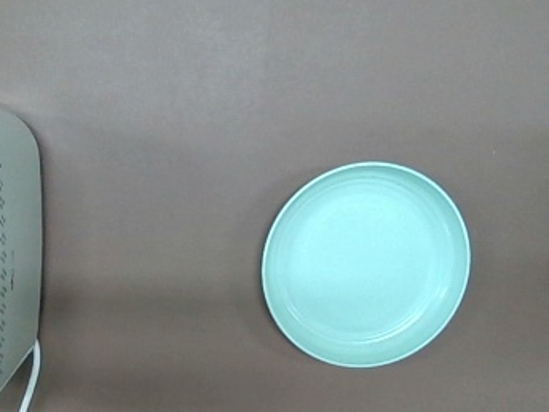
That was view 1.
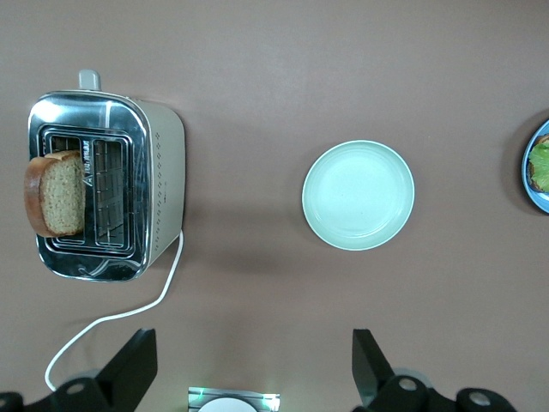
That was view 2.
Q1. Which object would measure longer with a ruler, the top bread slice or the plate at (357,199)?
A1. The plate.

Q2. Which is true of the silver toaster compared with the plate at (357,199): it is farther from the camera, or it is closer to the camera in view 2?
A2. Closer.

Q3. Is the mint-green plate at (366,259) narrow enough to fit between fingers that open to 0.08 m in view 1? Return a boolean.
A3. False

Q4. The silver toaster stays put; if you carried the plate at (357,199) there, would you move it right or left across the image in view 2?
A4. Left.

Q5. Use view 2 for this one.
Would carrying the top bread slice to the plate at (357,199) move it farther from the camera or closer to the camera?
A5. Farther.

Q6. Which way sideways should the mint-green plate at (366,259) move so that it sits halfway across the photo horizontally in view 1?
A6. Left.

